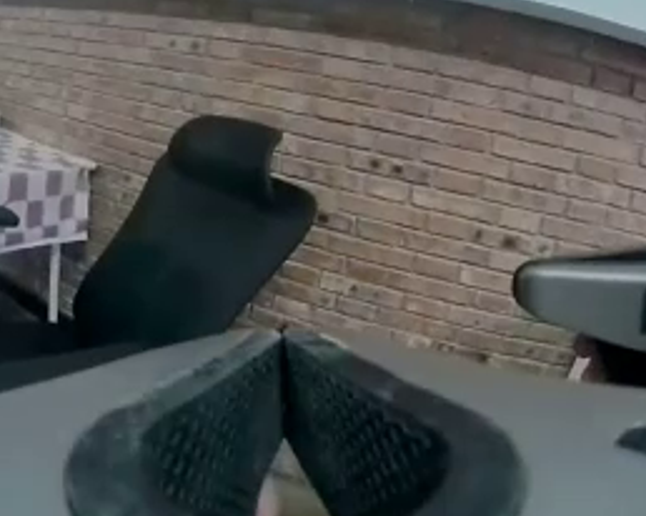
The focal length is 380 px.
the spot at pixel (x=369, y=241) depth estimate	105.4 cm
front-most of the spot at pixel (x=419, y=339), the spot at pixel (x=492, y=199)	the spot at pixel (x=492, y=199)
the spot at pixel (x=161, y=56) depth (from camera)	98.4 cm
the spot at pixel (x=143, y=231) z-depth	87.8 cm
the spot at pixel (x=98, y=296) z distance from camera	85.3 cm
